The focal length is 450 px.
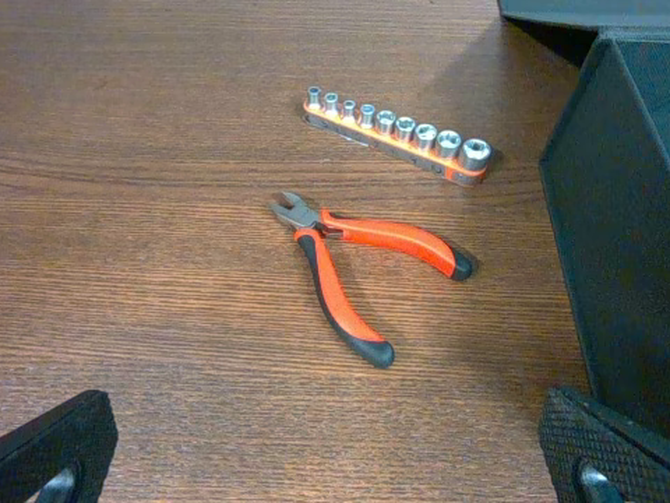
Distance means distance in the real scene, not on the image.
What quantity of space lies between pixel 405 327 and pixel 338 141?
13.0 centimetres

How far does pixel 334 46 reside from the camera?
34.2cm

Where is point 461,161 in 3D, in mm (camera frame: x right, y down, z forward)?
(71, -51, 257)

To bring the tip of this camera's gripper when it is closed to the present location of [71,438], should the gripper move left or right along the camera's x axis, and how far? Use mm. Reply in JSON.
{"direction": "left", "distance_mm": 45}

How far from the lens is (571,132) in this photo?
24.9cm

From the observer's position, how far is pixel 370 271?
233 mm

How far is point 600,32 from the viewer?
8.71 inches

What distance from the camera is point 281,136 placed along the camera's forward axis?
0.948ft

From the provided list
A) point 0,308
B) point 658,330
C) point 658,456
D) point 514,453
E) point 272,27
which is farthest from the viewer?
point 272,27

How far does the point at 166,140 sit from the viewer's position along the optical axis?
0.29 m

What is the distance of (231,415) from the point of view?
0.638ft

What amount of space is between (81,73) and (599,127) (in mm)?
341

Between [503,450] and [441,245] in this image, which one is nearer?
[503,450]

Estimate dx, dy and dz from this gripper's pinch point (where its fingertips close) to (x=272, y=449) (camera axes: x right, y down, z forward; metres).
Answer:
(-0.024, 0.048, 0.092)

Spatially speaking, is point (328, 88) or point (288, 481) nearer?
point (288, 481)

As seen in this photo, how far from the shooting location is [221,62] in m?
0.33

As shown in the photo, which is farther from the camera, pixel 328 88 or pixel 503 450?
pixel 328 88

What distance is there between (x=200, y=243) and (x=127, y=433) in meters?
0.10

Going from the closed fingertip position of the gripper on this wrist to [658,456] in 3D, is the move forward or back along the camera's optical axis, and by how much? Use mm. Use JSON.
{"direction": "back", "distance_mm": 31}

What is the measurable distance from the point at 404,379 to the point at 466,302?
0.168ft

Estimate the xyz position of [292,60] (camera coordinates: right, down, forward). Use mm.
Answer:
(-31, -140, 333)

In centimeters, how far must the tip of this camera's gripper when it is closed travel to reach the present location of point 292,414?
10.7

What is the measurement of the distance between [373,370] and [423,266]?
0.203 ft

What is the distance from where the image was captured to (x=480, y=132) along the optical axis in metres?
0.29

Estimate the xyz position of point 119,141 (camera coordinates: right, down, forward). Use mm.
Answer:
(-138, -70, 288)

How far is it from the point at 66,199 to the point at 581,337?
286mm

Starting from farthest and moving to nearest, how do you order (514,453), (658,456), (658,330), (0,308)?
(0,308)
(514,453)
(658,330)
(658,456)
